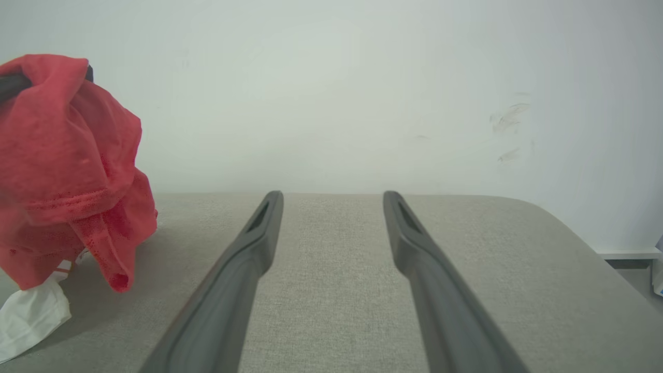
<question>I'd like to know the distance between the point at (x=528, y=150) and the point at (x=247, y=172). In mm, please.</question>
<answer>~691 millimetres</answer>
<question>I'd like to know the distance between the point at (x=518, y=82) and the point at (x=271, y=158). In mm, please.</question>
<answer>~587 millimetres</answer>
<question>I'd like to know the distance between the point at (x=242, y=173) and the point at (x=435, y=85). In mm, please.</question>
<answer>~518 millimetres</answer>
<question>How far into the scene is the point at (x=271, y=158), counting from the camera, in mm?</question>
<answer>It's 654 millimetres away.</answer>
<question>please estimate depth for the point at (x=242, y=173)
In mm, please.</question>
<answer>Maybe 679 millimetres.</answer>
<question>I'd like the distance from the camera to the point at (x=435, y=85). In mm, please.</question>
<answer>544 millimetres or so.</answer>
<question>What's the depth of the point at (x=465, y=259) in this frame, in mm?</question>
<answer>Roughly 328 millimetres from the viewpoint.</answer>
